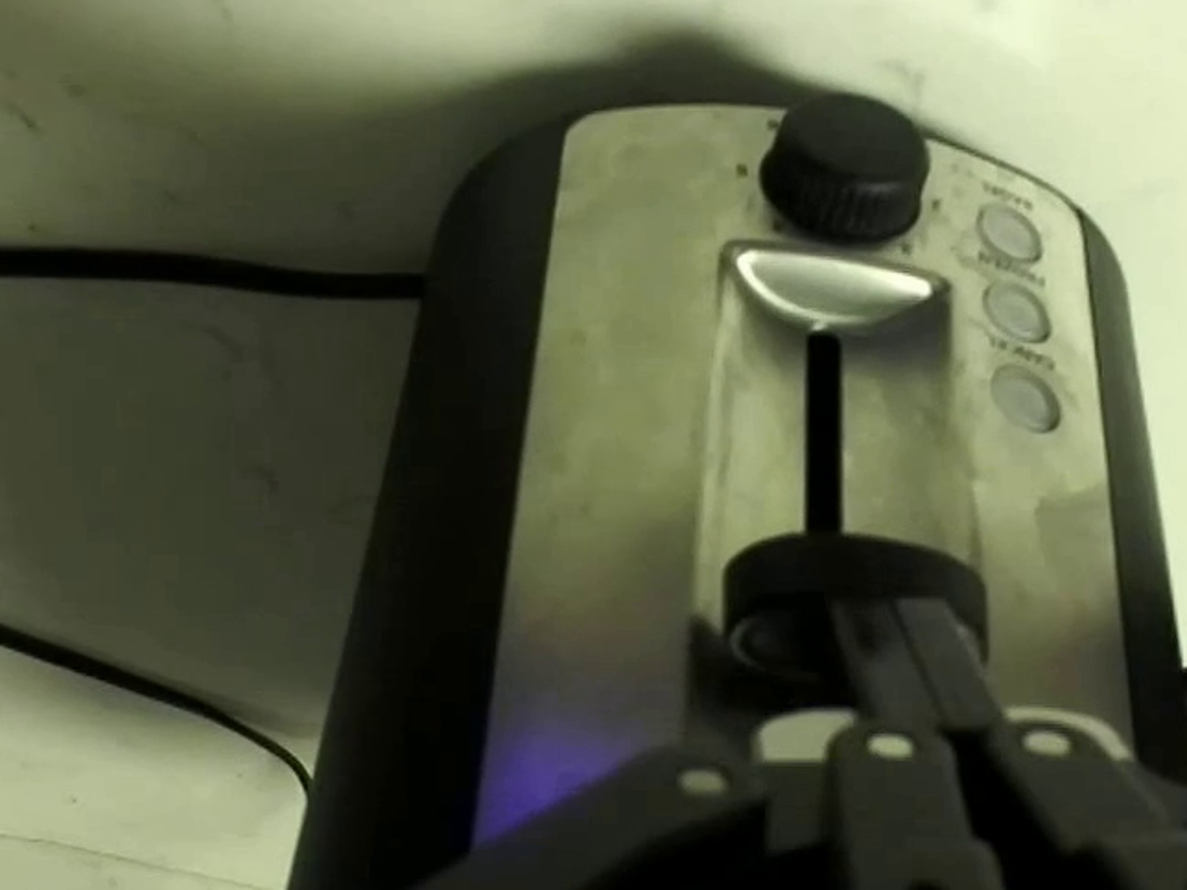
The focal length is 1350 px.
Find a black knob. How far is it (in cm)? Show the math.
Pixel: (846, 152)
Opposite edges: (767, 151), (922, 185)
Apparent span = √((922 - 767)² + (185 - 151)²) = 159 px
Physical span ≈ 2.8 cm
Distance = focal length · physical span / apparent span = 1350 · 2.8 / 159 = 23.8 cm
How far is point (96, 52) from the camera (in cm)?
27.9
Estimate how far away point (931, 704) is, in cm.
14.2
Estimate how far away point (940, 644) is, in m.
0.16
